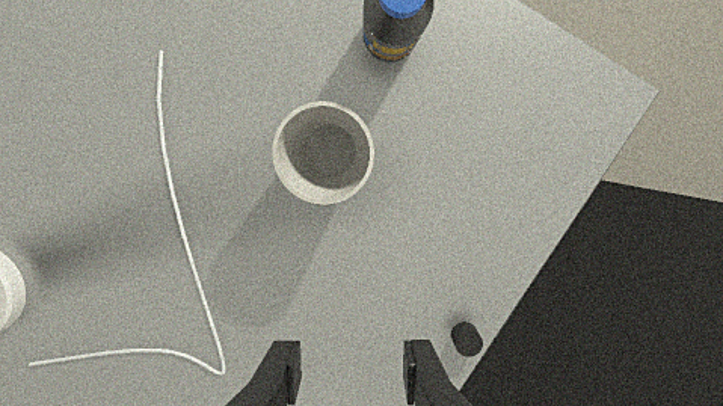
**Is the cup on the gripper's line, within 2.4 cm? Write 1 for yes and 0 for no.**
0

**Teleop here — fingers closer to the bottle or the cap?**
The bottle.

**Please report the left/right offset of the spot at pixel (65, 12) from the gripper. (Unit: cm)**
24.9 cm left.

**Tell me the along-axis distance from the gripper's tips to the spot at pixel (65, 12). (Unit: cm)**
Approximately 28.4 cm.

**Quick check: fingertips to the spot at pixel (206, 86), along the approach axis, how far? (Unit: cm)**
Approximately 28.3 cm.

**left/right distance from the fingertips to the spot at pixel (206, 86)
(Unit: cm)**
13.4 cm left.

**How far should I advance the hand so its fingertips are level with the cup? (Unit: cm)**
Approximately 27.9 cm.

